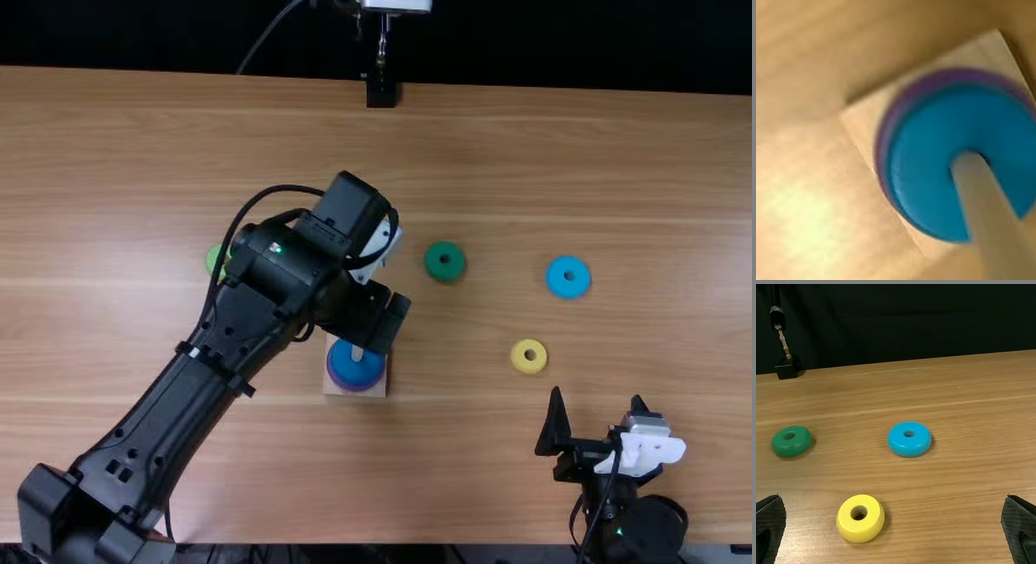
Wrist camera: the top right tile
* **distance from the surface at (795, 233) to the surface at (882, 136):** 0.083 metres
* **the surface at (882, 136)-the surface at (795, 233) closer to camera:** The surface at (882, 136)
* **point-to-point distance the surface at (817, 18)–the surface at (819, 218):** 0.098 metres
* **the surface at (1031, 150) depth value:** 0.215 metres
